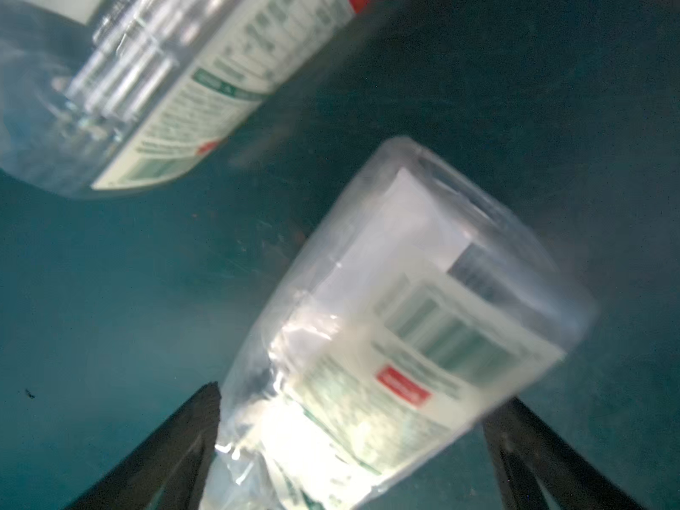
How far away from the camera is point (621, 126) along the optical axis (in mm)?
84

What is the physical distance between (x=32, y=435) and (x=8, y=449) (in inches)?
2.28

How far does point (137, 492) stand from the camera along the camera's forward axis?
69 mm

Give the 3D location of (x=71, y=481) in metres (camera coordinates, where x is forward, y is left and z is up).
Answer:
(0.289, 0.252, -0.197)

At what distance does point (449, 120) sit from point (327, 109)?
0.144 ft

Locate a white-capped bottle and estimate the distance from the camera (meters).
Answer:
[399, 330], 0.062 meters

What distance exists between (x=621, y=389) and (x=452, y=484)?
0.09m

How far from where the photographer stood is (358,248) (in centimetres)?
6.2

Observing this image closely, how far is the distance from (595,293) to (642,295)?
14 millimetres

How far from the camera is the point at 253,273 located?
0.464ft

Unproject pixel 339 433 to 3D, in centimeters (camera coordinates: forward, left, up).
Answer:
(8.7, 0.0, -4.8)

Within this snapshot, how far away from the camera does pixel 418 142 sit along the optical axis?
0.10 meters

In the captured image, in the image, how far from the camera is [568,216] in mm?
97

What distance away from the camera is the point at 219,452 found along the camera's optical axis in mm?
123

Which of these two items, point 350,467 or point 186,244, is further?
point 186,244

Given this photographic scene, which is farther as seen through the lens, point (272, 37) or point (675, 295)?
point (675, 295)

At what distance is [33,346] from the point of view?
0.22m

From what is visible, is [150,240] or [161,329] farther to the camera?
[161,329]
